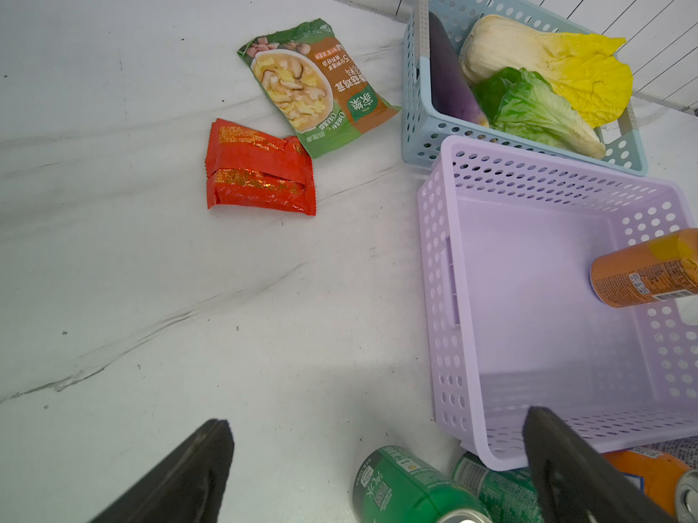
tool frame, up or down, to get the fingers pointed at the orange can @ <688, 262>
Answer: Down
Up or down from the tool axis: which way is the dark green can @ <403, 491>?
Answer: Down
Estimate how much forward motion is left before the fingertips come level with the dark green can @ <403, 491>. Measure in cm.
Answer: 4.1 cm
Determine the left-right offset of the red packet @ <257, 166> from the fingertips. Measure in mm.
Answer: 90 mm to the left
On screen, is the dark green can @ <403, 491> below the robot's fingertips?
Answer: Yes
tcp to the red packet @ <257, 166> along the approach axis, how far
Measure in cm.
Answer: 21.2 cm
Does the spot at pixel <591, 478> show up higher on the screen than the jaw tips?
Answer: No
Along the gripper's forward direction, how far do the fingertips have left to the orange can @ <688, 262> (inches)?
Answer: 7.4 in
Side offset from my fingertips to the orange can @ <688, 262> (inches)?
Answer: 12.5 in to the right
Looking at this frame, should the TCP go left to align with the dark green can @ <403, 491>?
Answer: No
